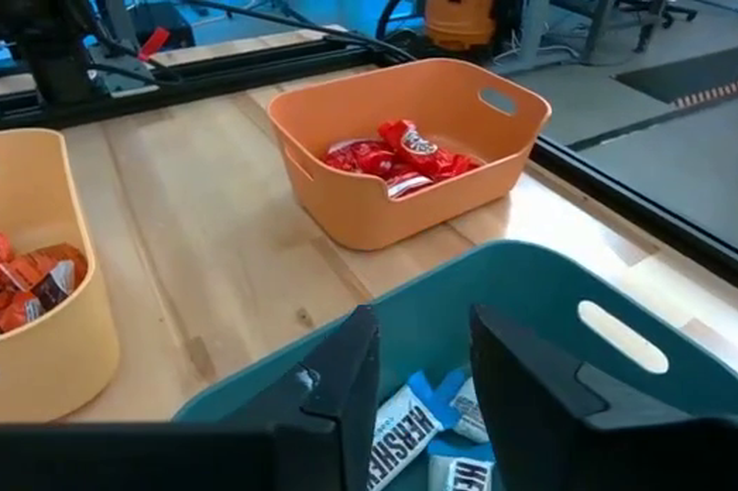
**How far apart are the jaw tips and the yellow bin at (52, 359)?
(a) 115 mm
(b) 559 mm
(c) 195 mm
(d) 330 mm**
c

